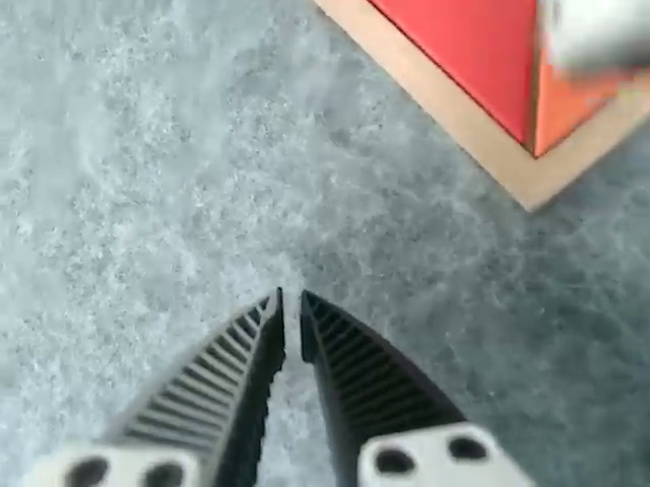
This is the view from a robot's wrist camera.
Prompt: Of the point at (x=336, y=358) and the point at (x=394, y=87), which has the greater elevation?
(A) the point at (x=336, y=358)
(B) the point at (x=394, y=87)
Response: A

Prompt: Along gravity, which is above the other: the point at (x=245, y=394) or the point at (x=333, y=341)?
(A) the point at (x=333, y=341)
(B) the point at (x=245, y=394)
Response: B

